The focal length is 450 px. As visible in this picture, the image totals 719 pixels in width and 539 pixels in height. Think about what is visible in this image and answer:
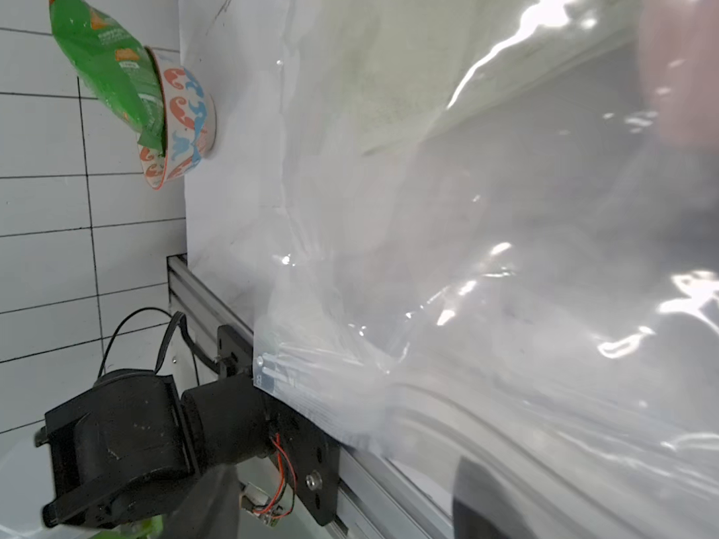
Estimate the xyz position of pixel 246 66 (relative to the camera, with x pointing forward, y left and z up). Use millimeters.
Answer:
(354, 94, 157)

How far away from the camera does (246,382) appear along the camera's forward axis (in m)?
0.353

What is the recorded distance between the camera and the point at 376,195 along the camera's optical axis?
0.233 meters

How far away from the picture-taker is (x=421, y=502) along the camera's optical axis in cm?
25.2

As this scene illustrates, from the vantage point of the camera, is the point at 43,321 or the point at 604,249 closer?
the point at 604,249

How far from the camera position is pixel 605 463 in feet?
0.533

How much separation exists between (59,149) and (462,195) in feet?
1.606

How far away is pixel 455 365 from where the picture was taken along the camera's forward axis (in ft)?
0.698

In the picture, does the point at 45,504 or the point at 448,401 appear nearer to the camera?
the point at 448,401

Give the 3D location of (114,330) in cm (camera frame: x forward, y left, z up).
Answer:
(56.7, 31.4, -7.1)

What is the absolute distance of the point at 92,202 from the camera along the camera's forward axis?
1.687ft

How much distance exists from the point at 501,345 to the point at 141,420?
227 mm

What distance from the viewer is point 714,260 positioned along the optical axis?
127 mm

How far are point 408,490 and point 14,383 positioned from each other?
49.3 centimetres

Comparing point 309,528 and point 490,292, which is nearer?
point 490,292

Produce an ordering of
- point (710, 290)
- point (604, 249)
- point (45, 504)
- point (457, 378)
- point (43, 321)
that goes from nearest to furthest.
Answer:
point (710, 290)
point (604, 249)
point (457, 378)
point (45, 504)
point (43, 321)

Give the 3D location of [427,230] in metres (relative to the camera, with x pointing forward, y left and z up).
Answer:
(0.209, -0.032, 0.018)

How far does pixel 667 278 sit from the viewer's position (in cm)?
13.7

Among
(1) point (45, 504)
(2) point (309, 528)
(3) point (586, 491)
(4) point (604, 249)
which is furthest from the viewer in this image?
(2) point (309, 528)

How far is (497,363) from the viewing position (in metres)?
0.194

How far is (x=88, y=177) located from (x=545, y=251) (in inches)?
20.59

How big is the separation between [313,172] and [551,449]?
0.641 ft

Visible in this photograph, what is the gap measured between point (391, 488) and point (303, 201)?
17.7cm
